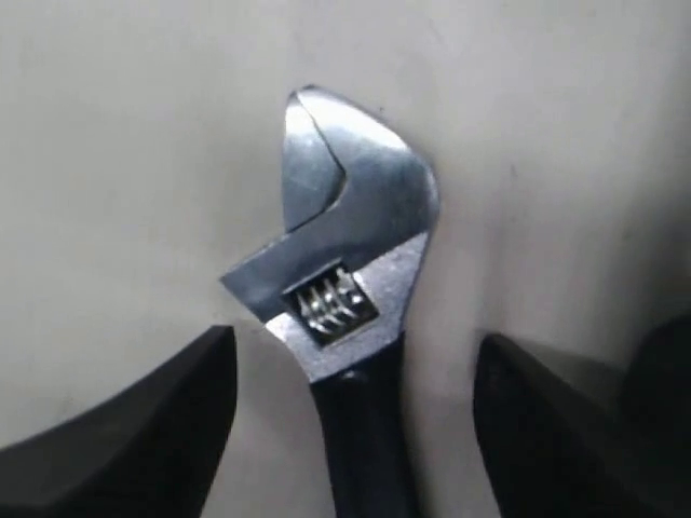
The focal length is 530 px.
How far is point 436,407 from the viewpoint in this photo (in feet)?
0.407

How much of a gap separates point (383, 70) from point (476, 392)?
0.238 ft

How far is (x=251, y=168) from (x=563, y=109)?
0.066 meters

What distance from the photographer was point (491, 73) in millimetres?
108

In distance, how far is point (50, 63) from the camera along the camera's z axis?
116mm

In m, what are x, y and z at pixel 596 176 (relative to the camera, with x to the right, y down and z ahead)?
(0.052, -0.012, 0.110)

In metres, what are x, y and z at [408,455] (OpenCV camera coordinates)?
(0.015, 0.052, 0.126)

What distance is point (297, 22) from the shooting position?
0.109 m

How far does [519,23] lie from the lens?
0.105m

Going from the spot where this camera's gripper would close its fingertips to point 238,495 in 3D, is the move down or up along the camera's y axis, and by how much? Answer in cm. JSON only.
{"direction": "down", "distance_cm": 3.1}

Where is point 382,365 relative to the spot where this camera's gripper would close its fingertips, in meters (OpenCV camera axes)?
(0.007, -0.005, -0.002)

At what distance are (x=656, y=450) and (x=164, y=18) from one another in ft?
0.381

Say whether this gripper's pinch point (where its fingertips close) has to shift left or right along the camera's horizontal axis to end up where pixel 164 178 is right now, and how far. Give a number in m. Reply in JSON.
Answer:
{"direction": "left", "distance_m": 0.042}

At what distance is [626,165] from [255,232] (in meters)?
0.079

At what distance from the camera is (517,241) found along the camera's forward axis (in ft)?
0.375

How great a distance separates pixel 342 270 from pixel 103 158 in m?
0.059

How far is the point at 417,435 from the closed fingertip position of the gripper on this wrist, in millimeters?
21

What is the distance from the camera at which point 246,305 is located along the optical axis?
0.120 m

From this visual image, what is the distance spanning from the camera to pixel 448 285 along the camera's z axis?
0.386ft

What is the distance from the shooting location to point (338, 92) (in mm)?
111

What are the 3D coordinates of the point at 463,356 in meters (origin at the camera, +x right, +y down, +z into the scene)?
(0.027, 0.027, 0.121)

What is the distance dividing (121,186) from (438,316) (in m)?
0.077
